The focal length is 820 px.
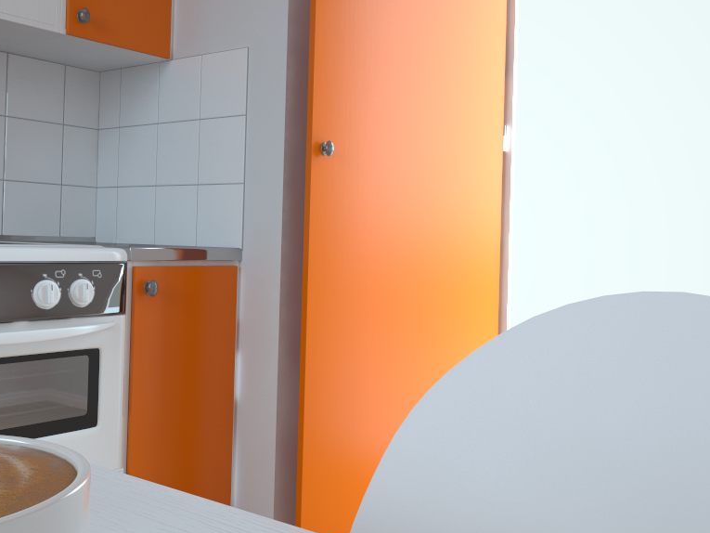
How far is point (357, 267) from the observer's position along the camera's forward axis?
222 centimetres

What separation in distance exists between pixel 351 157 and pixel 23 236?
104 cm

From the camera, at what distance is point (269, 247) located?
2191mm

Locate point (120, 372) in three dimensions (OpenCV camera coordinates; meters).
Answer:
(-0.55, 0.25, 1.96)

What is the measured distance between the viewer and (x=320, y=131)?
210 centimetres

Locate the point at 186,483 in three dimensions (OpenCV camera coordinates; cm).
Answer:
(-43, 55, 214)

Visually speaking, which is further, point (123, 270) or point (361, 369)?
point (361, 369)

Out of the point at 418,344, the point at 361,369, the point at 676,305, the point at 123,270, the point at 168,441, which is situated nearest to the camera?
the point at 676,305

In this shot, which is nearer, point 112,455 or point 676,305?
point 676,305

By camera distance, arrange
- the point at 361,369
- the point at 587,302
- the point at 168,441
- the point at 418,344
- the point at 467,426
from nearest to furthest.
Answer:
1. the point at 587,302
2. the point at 467,426
3. the point at 168,441
4. the point at 361,369
5. the point at 418,344

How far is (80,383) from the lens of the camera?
1884 millimetres

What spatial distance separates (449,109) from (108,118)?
1.08 metres

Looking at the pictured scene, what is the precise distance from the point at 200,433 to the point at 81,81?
120 cm

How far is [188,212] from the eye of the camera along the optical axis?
2.38 metres

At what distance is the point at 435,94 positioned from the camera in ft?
8.01

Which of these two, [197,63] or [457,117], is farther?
[457,117]

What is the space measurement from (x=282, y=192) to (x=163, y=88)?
583mm

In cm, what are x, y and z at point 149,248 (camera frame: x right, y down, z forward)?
(-50, -4, 201)

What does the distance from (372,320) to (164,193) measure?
73 cm

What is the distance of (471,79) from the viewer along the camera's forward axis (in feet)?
8.44

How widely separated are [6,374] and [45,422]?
147 millimetres

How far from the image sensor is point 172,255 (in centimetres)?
207

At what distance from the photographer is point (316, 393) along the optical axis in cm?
213
